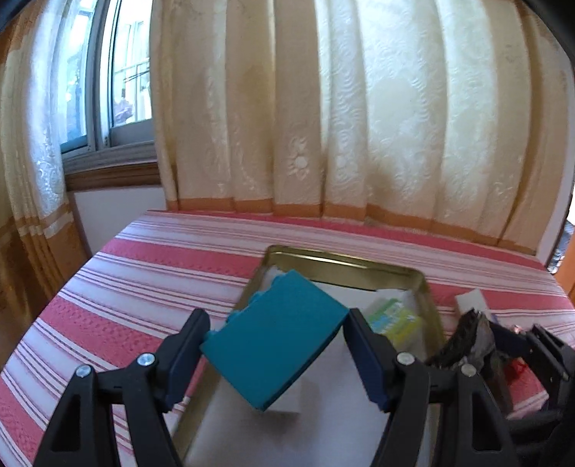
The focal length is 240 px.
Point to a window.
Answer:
[102, 86]

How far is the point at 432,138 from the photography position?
0.343m

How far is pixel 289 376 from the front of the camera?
81mm

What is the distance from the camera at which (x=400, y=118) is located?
35.9 cm

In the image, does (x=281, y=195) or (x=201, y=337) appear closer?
(x=201, y=337)

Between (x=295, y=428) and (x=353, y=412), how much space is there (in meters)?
0.051

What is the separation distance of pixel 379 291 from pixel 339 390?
14.5 cm

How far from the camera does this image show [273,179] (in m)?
0.437

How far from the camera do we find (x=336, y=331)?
104 mm

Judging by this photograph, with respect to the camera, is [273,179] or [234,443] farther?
[273,179]

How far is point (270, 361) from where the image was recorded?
86 mm

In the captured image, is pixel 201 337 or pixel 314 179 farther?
pixel 314 179

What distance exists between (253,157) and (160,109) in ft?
0.711

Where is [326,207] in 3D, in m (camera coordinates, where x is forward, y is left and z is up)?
(0.457, -0.076, 0.052)

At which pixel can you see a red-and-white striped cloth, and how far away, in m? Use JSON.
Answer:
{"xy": [160, 281], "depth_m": 0.278}

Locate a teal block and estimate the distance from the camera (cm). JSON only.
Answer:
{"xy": [275, 339], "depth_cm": 9.4}

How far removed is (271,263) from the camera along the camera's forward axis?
285mm

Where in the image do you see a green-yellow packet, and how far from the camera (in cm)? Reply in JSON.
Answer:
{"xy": [394, 320], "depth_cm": 20.5}

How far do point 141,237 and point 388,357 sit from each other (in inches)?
17.05

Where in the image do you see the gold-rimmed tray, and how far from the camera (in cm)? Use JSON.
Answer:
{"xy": [344, 260], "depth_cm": 27.5}

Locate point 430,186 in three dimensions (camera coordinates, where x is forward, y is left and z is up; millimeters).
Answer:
(401, -287, 99)

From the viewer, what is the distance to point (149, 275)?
28.7 cm
